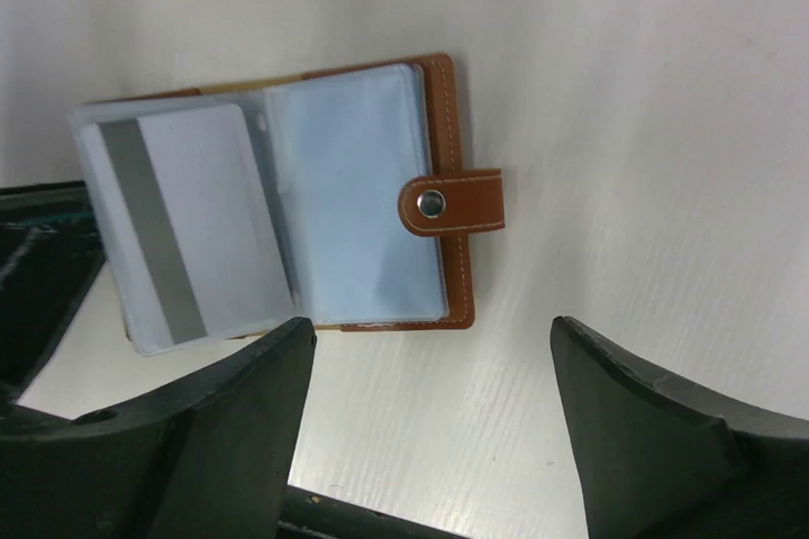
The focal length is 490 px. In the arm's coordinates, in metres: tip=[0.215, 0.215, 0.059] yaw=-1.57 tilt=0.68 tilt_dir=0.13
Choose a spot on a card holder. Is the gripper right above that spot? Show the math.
Card holder: at (376, 261)
Going straight down, the gripper lands at: (441, 294)
Error right in the picture ~ -0.026 m
Error up in the picture ~ 0.012 m
Picture right, in the arm's axes = (cos(yaw), sin(yaw)) = (cos(-1.57), sin(-1.57)) = (0.001, -1.000)
Picture up, in the arm's axes = (-sin(yaw), cos(yaw)) = (1.000, 0.001)
Move = error right * picture right + error up * picture up = -0.026 * (0.001, -1.000) + 0.012 * (1.000, 0.001) = (0.012, 0.026) m
Goal = tip + move = (0.215, 0.215) + (0.012, 0.026) = (0.227, 0.241) m
Length of the move = sqrt(0.012**2 + 0.026**2) = 0.029 m
Lined up (within 0.02 m)? 0.029 >= 0.02, so no
